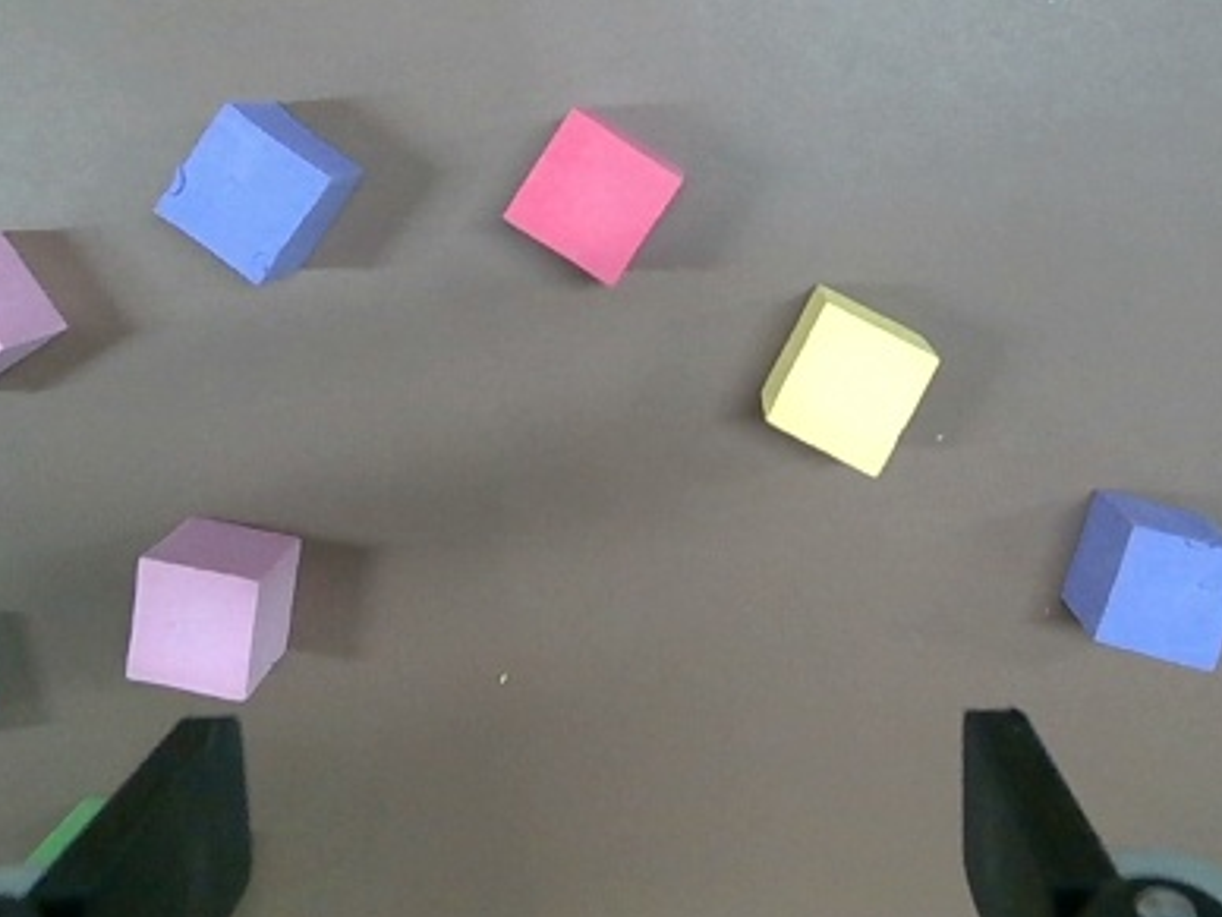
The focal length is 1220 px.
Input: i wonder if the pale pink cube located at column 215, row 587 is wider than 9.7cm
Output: No.
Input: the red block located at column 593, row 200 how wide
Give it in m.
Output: 0.059m
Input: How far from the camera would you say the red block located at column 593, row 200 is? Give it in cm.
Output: Depth: 54.5cm.
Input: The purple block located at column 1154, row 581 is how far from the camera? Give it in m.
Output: 0.561m from the camera.
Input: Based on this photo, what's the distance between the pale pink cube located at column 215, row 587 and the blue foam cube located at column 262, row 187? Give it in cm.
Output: Looks like 19.2cm.
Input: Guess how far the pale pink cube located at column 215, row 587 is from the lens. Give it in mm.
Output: Depth: 577mm.
